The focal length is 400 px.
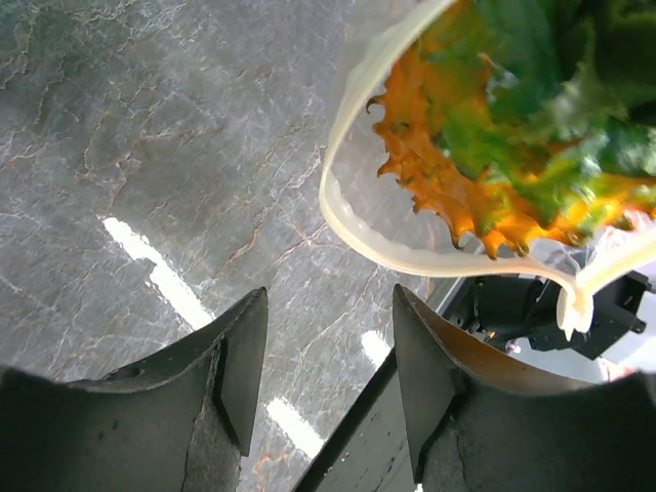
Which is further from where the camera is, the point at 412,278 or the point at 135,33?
the point at 412,278

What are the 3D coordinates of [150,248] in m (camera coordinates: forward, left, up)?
(0.228, 0.105, -0.001)

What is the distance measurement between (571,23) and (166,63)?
0.222 meters

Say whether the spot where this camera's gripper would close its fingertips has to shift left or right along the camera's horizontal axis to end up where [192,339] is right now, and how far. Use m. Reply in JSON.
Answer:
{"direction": "left", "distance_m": 0.033}

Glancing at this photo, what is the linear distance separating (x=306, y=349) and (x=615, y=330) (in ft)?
0.834

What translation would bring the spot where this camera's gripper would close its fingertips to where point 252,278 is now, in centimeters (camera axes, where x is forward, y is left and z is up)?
(12.2, 5.3, -0.2)

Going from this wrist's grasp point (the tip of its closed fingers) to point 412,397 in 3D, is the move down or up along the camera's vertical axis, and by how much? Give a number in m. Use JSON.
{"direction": "down", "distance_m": 0.022}

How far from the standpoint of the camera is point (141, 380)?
0.071 metres

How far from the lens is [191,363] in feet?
0.269

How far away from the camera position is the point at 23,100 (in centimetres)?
18.9

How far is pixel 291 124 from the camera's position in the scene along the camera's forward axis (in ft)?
0.952

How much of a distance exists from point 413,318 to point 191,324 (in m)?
0.175

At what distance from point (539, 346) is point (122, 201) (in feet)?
1.218

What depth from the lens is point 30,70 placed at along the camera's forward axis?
7.50 inches

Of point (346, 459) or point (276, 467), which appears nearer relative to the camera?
point (276, 467)

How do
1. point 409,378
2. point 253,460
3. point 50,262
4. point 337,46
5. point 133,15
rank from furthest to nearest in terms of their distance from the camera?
point 337,46 > point 253,460 > point 133,15 > point 50,262 > point 409,378

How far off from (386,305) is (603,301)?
182mm

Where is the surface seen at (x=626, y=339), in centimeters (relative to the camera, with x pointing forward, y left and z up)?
(32.6, -24.1, -7.6)

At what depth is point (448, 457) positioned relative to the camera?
0.075m

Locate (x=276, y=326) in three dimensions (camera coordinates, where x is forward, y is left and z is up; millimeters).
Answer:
(285, 41, -56)

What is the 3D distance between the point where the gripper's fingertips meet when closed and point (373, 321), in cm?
20.9

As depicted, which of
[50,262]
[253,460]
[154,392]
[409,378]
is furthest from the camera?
[253,460]

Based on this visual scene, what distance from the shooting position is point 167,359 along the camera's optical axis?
0.277 feet

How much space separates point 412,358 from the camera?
10.7 cm

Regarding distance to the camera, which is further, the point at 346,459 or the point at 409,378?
the point at 346,459

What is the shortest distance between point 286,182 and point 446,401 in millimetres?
232

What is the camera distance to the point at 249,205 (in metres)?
0.270
